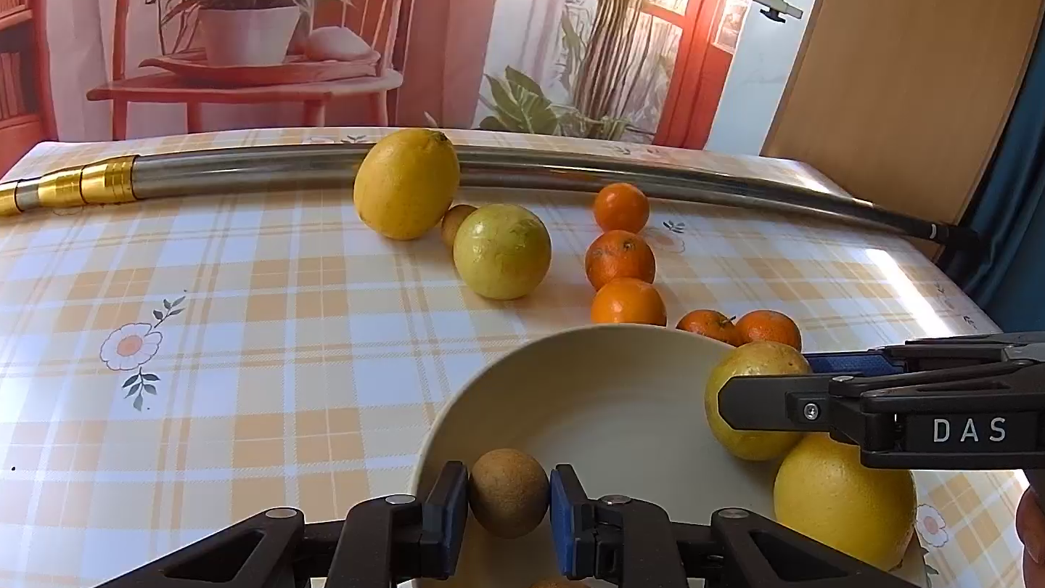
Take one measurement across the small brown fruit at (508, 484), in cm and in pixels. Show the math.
Real size ≈ 2.4 cm
Edges: (508, 448), (508, 538)
Size in pixels = 538 − 448 = 90 px
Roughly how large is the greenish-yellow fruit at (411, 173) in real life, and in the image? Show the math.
Real size ≈ 6.1 cm
Edges: (377, 231), (437, 131)
Size in pixels = √((437 − 377)² + (231 − 131)²) = 117 px
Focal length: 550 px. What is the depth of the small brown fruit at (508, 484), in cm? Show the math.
Depth = focal length × real size / size in pixels = 550 × 2.4 / 90 = 14.7 cm
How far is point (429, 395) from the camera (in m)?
0.218
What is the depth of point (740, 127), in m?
1.077
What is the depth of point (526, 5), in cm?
63.7
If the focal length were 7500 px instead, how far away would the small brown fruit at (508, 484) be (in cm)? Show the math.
Depth = focal length × real size / size in pixels = 7500 × 2.4 / 90 = 200.0 cm
